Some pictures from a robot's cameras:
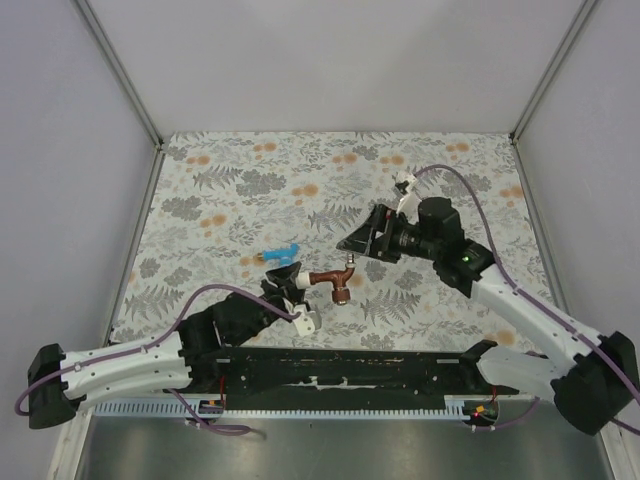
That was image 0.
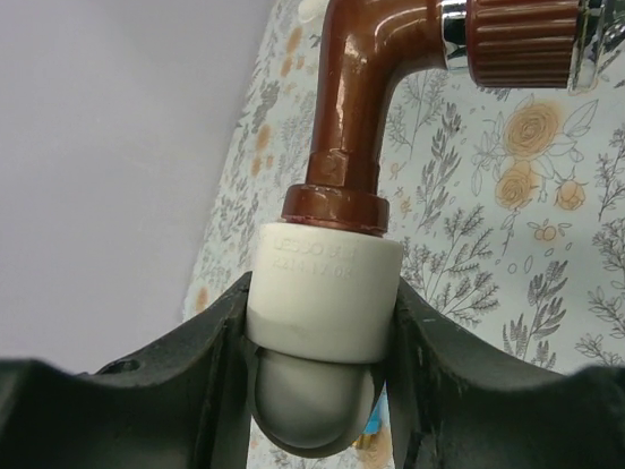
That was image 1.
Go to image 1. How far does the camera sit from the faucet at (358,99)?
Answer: 10.7 centimeters
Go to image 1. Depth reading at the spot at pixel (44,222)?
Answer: 62.1 centimeters
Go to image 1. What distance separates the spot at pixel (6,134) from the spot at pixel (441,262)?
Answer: 57.2 centimeters
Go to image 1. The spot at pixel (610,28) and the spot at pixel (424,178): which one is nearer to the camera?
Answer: the spot at pixel (610,28)
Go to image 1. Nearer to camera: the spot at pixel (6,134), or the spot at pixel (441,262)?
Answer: the spot at pixel (441,262)
